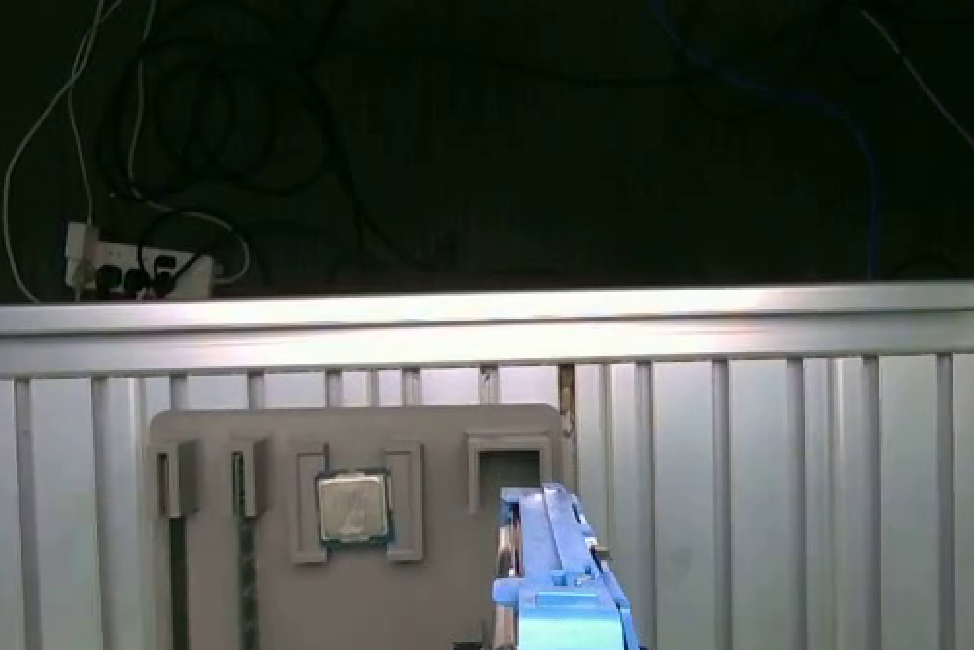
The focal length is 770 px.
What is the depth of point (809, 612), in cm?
40.4
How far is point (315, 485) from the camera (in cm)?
37.6
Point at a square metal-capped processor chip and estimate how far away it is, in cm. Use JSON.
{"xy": [354, 499], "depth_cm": 37.4}
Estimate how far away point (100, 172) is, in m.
1.215
